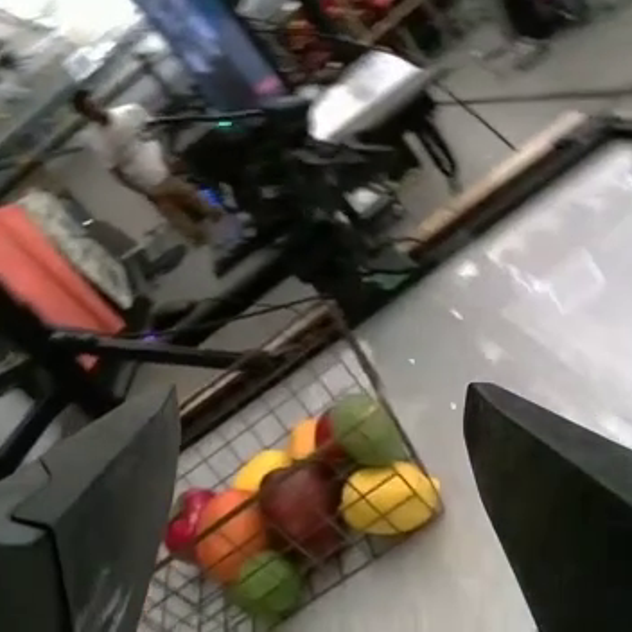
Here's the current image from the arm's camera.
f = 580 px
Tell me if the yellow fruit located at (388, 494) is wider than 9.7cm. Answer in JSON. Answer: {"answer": false}
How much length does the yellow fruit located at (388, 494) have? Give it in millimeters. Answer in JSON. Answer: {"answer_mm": 68}
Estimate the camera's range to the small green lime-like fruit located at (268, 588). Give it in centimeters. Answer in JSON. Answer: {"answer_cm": 42.7}
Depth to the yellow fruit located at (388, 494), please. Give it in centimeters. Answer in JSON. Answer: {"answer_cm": 41.4}
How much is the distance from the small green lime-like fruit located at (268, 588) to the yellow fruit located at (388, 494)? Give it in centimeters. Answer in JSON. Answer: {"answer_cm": 11.3}
